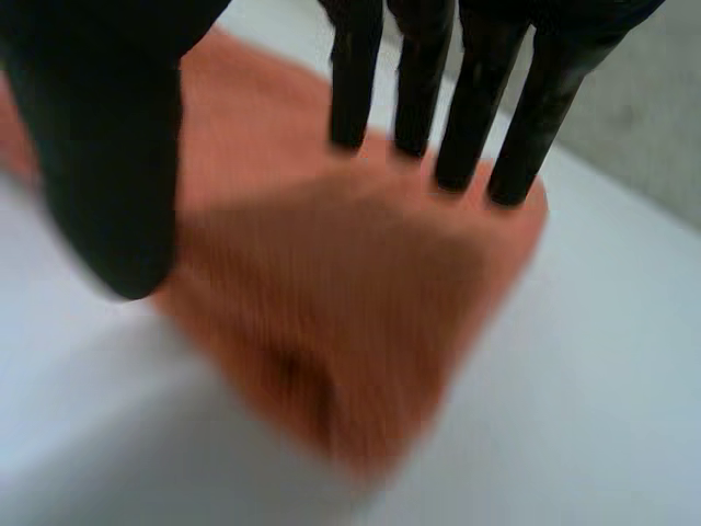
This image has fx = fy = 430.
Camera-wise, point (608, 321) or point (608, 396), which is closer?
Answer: point (608, 396)
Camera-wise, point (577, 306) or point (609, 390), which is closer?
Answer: point (609, 390)
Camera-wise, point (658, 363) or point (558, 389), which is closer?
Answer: point (558, 389)
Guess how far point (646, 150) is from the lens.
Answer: 54.5 cm
